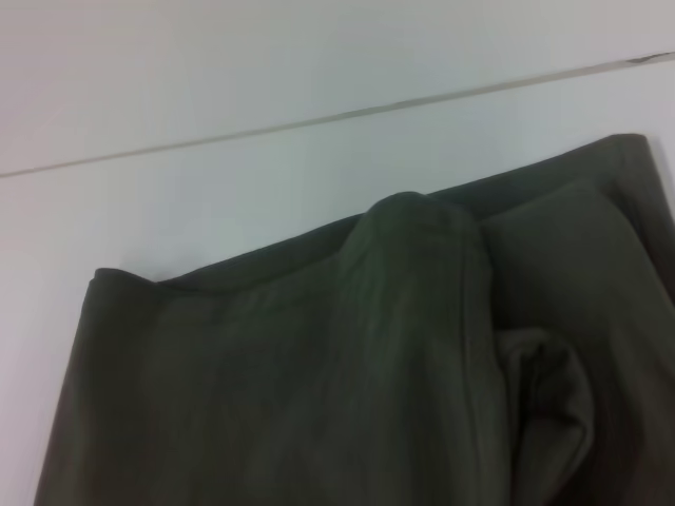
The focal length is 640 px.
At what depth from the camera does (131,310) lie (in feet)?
1.12

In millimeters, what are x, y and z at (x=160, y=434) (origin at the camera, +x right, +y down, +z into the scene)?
(-86, 85, 303)

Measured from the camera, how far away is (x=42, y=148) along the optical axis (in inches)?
18.88

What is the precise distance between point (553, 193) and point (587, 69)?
0.07 m

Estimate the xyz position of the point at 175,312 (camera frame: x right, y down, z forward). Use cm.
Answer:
(-8.8, 3.0, 33.7)

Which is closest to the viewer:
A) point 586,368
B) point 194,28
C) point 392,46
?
point 586,368

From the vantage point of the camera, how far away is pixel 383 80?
34.4cm

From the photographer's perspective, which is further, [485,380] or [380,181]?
[380,181]

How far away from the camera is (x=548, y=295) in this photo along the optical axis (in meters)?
0.25

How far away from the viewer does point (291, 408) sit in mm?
278

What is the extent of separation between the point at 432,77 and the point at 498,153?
6.5cm

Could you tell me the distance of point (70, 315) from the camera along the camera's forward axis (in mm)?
377

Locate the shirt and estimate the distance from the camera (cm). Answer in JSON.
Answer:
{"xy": [348, 369], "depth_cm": 27.0}

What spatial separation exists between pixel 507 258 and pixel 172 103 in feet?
0.87

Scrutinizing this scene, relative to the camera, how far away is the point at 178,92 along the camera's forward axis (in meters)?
0.43

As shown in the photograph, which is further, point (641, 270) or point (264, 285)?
point (264, 285)

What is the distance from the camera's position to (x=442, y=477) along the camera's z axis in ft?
0.73

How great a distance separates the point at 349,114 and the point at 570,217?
13.8 centimetres
